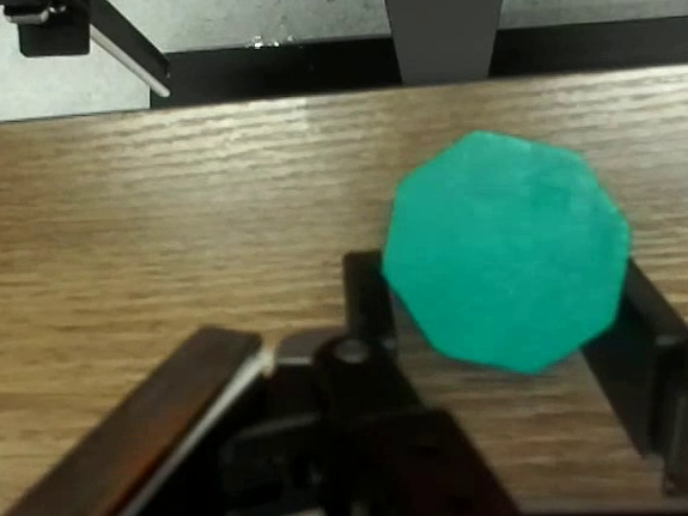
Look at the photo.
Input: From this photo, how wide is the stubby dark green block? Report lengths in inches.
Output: 1.6 in
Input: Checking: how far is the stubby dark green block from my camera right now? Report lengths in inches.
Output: 5.7 in
